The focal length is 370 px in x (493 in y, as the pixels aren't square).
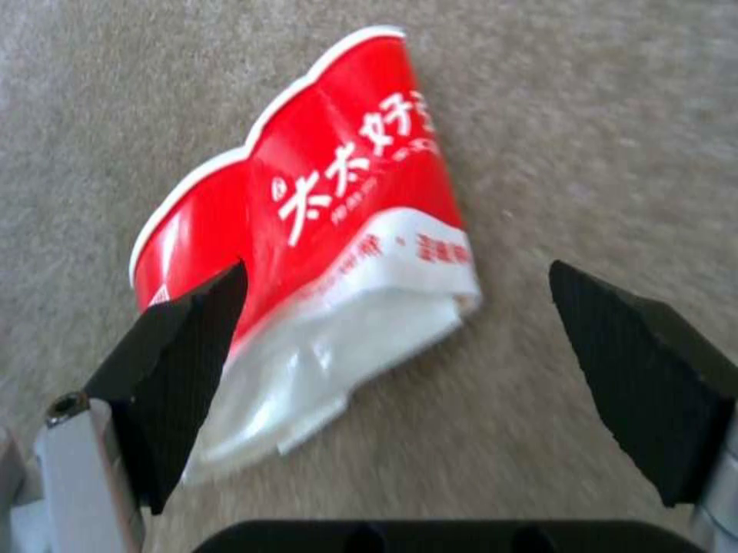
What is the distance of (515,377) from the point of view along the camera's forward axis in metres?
0.139

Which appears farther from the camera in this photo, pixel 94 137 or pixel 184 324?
pixel 94 137

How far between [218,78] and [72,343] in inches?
5.29

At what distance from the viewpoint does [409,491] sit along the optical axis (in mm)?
139

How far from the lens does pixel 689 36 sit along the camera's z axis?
0.151m

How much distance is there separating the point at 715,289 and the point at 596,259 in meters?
0.037

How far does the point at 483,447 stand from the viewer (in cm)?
13.6

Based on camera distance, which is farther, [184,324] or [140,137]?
[140,137]

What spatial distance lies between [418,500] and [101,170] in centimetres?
22.7

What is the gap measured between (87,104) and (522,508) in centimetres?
29.9

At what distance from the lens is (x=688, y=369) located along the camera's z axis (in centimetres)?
7.4

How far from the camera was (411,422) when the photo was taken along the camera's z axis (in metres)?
0.144

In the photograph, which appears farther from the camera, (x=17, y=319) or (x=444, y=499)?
(x=17, y=319)

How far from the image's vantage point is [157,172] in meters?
0.210

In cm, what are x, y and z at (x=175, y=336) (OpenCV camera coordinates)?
(-4.3, 1.0, 8.3)

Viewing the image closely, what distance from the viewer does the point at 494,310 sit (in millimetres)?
146

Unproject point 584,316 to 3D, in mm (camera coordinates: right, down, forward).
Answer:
(61, 9, 105)

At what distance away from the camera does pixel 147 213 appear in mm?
205

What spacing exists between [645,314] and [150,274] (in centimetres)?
19.1

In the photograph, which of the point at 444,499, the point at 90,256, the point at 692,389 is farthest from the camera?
the point at 90,256

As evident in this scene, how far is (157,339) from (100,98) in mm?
223

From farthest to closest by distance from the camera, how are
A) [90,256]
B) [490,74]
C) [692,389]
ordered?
[90,256] > [490,74] > [692,389]

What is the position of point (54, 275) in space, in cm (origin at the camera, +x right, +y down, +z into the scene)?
(-18.1, 0.0, 21.3)
